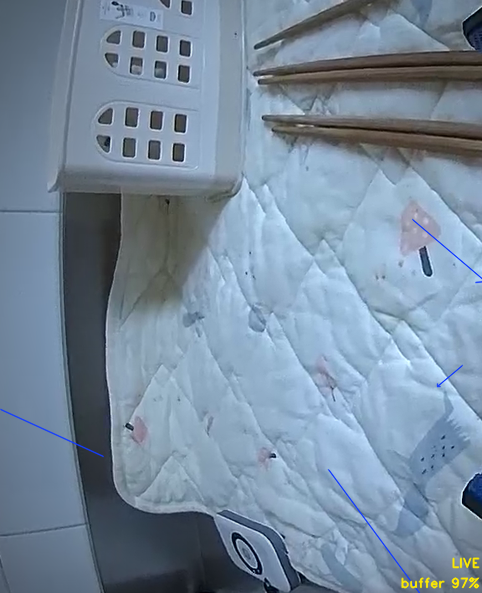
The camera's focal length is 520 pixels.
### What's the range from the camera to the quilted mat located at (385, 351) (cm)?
26.9 centimeters

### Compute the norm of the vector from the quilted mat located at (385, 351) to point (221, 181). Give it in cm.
19.9 centimeters

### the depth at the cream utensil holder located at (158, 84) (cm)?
36.1 centimeters

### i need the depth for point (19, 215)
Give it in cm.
48.3 centimeters

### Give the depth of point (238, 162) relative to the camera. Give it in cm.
39.9 centimeters

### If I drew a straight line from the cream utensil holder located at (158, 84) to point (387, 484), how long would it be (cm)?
31.5 centimeters

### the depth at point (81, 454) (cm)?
49.9 centimeters

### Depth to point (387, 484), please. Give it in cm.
27.0 centimeters

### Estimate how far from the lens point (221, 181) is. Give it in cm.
39.9 centimeters

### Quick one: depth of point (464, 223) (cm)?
22.1 centimeters

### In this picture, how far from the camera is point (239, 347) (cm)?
41.0 centimeters

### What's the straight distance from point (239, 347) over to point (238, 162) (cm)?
14.6 centimeters

